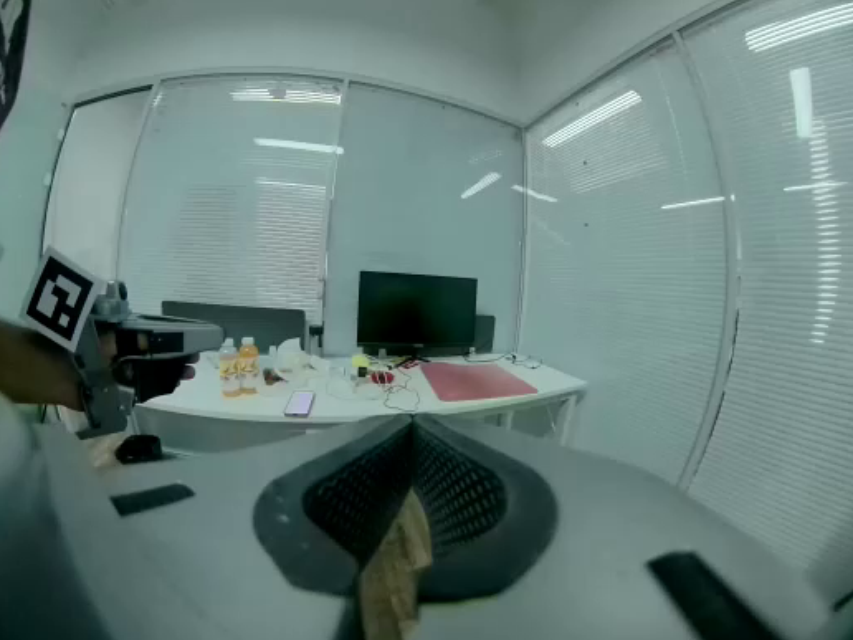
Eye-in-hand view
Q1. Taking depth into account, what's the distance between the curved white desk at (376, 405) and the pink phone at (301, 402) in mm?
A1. 251 millimetres

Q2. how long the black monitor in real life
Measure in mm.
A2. 620 millimetres

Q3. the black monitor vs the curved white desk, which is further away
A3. the black monitor

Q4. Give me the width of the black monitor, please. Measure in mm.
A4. 392 millimetres

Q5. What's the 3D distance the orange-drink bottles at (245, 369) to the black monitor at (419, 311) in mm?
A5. 802 millimetres

